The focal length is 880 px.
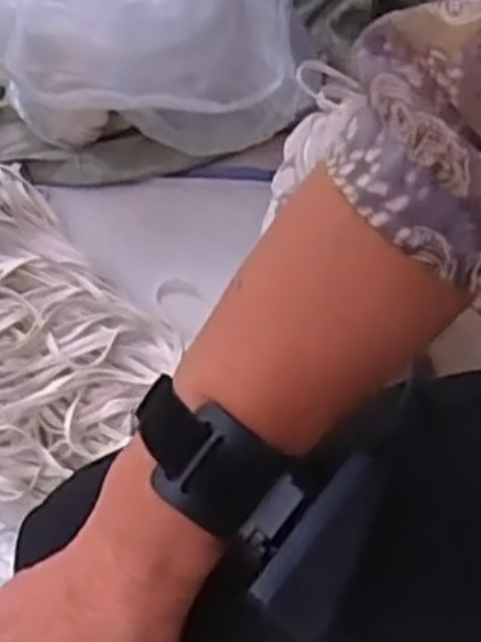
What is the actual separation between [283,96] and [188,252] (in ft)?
0.69

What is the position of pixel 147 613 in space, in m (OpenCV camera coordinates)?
(-0.032, 0.101, 0.309)

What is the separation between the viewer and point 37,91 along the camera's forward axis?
876mm

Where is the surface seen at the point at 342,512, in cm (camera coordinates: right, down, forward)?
(3.7, 6.9, 32.5)

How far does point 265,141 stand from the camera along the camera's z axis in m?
1.01

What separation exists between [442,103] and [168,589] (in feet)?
0.61

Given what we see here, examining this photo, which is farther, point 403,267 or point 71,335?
point 71,335

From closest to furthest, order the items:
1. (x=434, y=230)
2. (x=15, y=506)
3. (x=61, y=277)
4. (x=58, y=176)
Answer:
(x=434, y=230), (x=15, y=506), (x=61, y=277), (x=58, y=176)

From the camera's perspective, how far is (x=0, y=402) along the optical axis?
2.593ft

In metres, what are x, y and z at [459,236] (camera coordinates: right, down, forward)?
(0.070, -0.027, 0.286)

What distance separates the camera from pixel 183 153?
39.14 inches

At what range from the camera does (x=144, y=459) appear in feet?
1.01

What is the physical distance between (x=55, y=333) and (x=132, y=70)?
28.4 centimetres

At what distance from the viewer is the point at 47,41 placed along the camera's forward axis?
871 mm

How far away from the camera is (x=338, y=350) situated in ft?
1.00

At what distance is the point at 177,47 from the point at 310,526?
2.324ft

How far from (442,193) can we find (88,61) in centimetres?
68.0

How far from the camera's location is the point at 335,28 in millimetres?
1101

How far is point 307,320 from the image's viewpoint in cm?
30.2

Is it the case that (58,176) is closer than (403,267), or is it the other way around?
(403,267)

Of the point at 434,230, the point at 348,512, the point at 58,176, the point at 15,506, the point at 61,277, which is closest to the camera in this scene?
the point at 434,230

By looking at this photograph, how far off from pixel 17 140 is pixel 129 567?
2.614 feet

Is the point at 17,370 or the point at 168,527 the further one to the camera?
the point at 17,370
